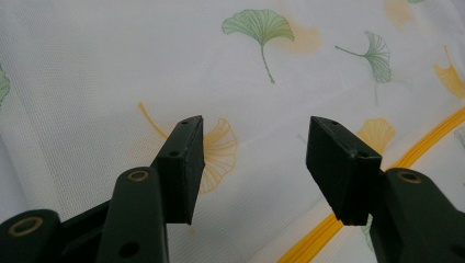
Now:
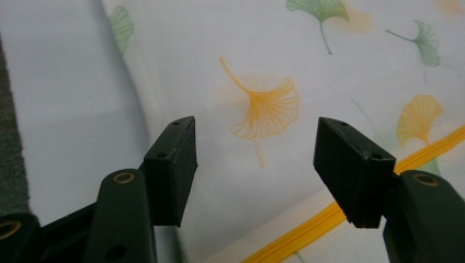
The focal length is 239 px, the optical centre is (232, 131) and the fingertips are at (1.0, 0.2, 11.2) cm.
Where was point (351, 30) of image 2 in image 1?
[296, 50]
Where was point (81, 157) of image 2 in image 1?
out of view
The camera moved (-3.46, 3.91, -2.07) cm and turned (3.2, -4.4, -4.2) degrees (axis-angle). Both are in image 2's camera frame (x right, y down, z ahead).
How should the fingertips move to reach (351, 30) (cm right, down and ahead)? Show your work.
In image 1: (296, 50)
Lens distortion: small
Without the rotation = (296, 50) rotated by (-3.2, 4.4, 4.2) degrees = (320, 68)
Disparity in y = 68 - 30 = 38 px
Pixels from centre = 68 - 131 = -63 px
Depth = (focal length · move down - pixels from centre · move ahead) / disparity = (239 · 3.91 - (-63) · (-2.07)) / 38 = (934.49 - 130.41) / 38 = 804.08 / 38 = 21.2 cm
Right of the camera ≈ 10.7 cm
Down from the camera ≈ -9.1 cm
From the fingertips = (right, down, depth) - fingertips = (10.7, -9.1, 21.2) - (1.0, 0.2, 11.2) = (9.7, -9.3, 10.0) cm
Between the fingers? no
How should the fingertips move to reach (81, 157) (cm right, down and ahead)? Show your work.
In image 1: out of view, so can't triangulate
Estimated depth ≈ 13.0 cm
Right of the camera = (x - centre x) · depth / focal length = (81 - 232) · 13.0 / 239 = -8.2 cm
Down from the camera = (y - centre y) · depth / focal length = (157 - 131) · 13.0 / 239 = 1.4 cm
From the fingertips = (right, down, depth) - fingertips = (-8.2, 1.4, 13.0) - (1.0, 0.2, 11.2) = (-9.2, 1.2, 1.8) cm
Between the fingers? no
